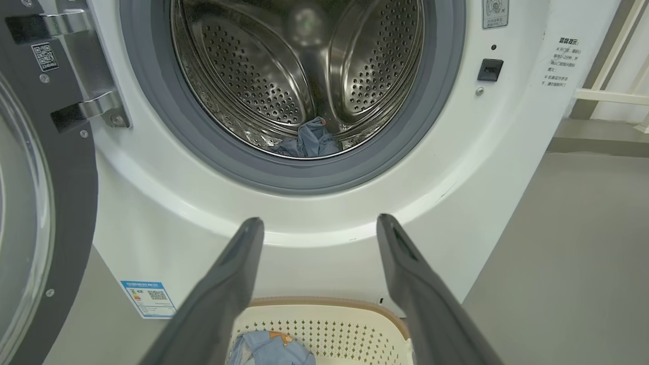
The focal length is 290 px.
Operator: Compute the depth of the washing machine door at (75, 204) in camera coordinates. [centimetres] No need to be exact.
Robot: 26
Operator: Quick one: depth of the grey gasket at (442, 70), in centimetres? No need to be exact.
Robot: 29
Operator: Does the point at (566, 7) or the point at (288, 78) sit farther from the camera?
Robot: point at (288, 78)
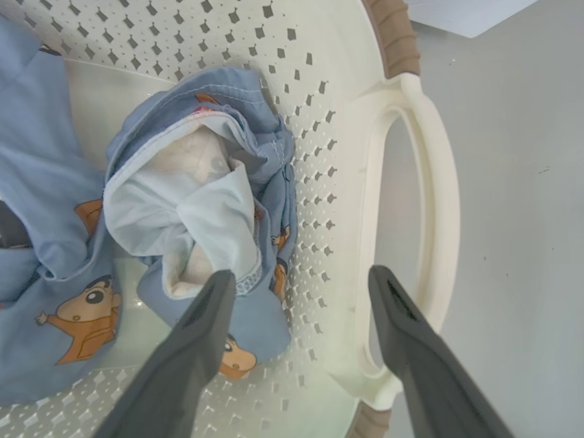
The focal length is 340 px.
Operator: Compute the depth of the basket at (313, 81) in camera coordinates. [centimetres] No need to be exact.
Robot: 15
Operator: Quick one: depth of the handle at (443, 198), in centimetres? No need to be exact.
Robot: 10
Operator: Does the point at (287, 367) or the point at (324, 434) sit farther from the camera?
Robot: point at (287, 367)
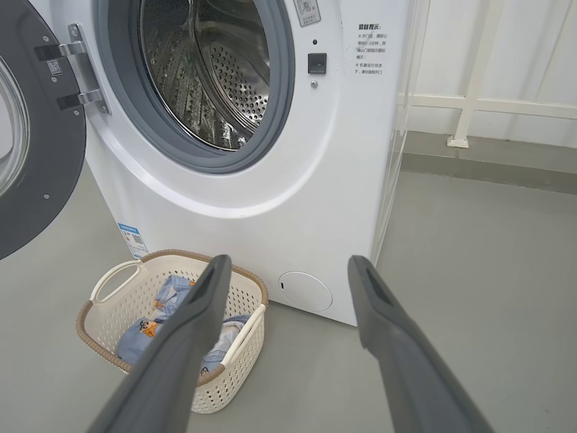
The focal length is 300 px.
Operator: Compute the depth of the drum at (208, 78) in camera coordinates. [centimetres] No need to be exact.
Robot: 77
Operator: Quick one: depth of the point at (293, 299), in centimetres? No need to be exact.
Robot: 58
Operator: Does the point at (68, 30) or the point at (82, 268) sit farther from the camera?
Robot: point at (82, 268)
